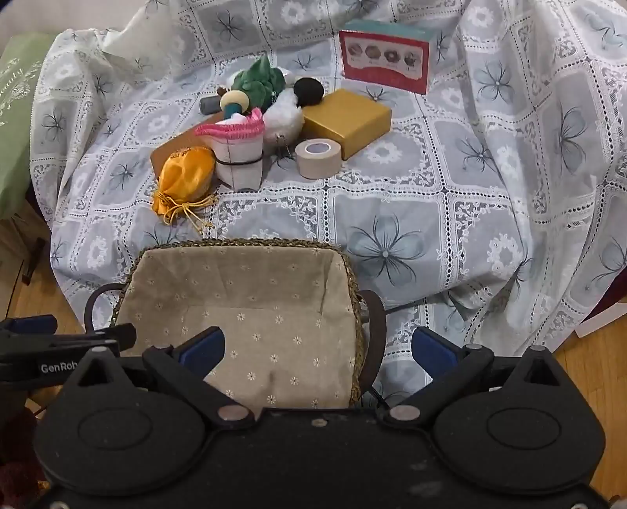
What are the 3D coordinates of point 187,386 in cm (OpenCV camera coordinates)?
(-3.4, 3.2, 6.3)

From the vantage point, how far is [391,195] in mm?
279

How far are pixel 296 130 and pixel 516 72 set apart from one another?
293 mm

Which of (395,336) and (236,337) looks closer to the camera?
(395,336)

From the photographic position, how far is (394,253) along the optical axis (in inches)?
10.47

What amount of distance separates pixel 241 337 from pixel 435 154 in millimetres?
304

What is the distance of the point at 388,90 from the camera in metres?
0.39

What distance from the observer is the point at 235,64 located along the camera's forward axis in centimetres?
47.5

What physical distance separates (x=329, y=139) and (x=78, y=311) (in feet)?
1.58

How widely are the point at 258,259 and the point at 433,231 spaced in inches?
6.80

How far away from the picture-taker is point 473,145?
308mm

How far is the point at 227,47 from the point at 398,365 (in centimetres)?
60.6

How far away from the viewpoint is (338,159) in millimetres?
293

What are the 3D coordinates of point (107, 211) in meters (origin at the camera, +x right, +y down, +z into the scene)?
(-0.299, -0.066, 0.325)

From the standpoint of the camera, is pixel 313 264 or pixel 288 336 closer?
pixel 313 264

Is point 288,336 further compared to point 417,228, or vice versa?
point 288,336

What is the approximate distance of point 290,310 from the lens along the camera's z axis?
0.33m

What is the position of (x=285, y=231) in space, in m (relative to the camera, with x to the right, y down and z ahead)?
(-0.035, -0.026, 0.284)

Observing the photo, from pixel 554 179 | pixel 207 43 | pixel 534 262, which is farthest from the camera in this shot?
pixel 207 43

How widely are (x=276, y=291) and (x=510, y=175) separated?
0.962 feet

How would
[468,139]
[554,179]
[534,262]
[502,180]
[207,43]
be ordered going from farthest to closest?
1. [207,43]
2. [468,139]
3. [502,180]
4. [534,262]
5. [554,179]

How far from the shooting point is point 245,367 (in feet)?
0.98

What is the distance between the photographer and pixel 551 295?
0.22 meters
